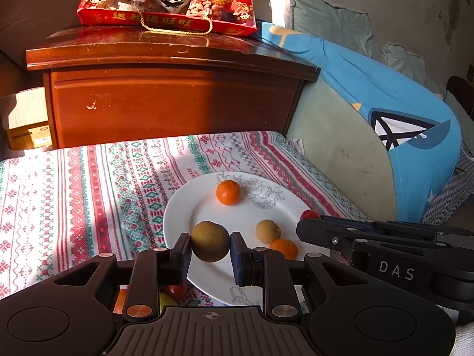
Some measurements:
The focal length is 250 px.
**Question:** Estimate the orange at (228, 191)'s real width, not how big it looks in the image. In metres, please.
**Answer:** 0.031 meters

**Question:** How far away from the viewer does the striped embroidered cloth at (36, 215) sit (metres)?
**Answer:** 0.245 meters

